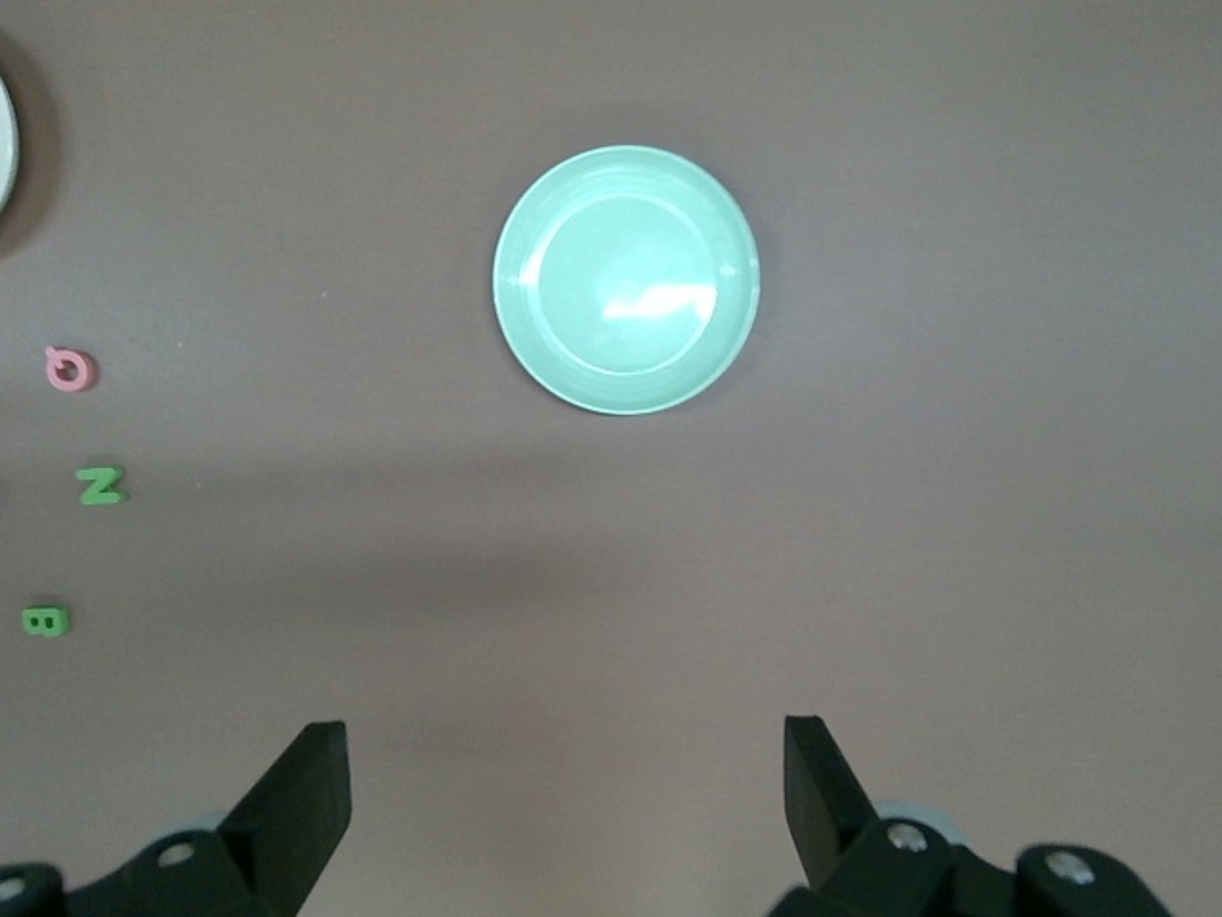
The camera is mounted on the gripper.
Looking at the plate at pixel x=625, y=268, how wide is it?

0.198 metres

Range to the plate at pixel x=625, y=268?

0.567 metres

